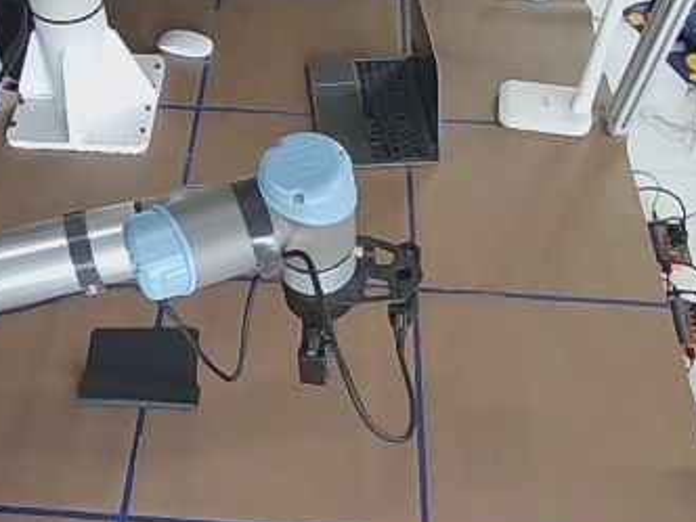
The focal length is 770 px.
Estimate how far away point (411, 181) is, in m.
1.375
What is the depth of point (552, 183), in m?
1.371
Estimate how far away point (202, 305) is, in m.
1.224
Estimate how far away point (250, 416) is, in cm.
111.0
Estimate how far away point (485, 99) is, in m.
1.500
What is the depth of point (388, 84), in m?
1.517
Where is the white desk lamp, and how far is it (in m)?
(544, 107), 1.447 m
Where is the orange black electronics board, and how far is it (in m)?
(692, 313), 1.289 m
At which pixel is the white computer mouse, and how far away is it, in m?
(185, 42), 1.565 m
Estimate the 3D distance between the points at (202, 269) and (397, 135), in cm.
90.0
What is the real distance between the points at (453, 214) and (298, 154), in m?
0.775
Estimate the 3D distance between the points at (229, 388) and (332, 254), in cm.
50.9
